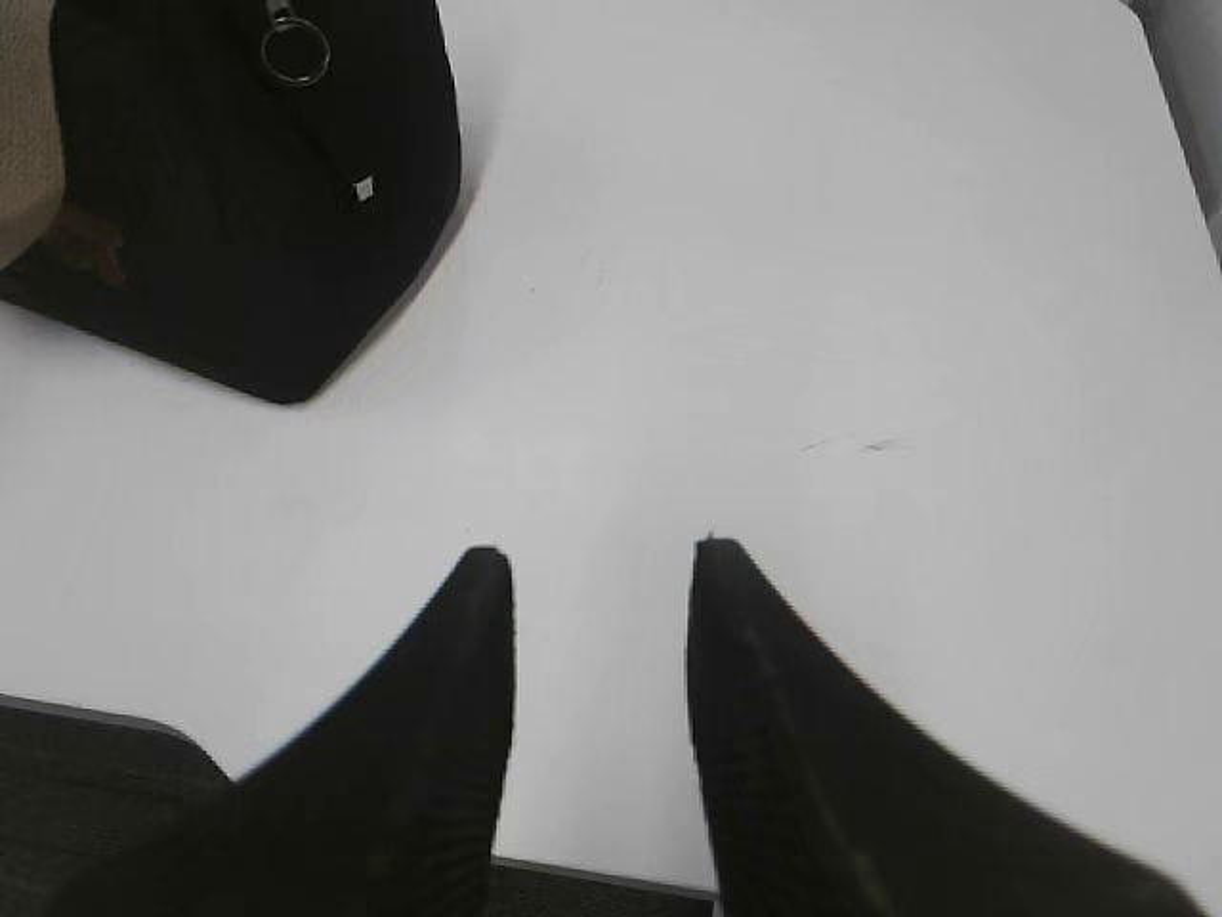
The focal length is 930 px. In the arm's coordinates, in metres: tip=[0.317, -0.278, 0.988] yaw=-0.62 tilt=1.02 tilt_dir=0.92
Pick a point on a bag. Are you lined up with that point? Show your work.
Bag: at (247, 193)
Where the gripper would land, going straight down: (569, 889)
Gap right in the picture ~ -0.118 m
Gap up in the picture ~ 0.213 m
Picture right, in the arm's axes = (cos(yaw), sin(yaw)) = (cos(-0.62), sin(-0.62)) = (0.814, -0.581)
Picture up, in the arm's axes = (-sin(yaw), cos(yaw)) = (0.581, 0.814)
Move = gap right * picture right + gap up * picture up = -0.118 * (0.814, -0.581) + 0.213 * (0.581, 0.814) = (0.028, 0.242) m
New position = tip + move = (0.317, -0.278) + (0.028, 0.242) = (0.345, -0.036) m
Distance to move = sqrt(0.028**2 + 0.242**2) = 0.244 m
Lined up (within 0.02 m)? 0.244 >= 0.02, so no
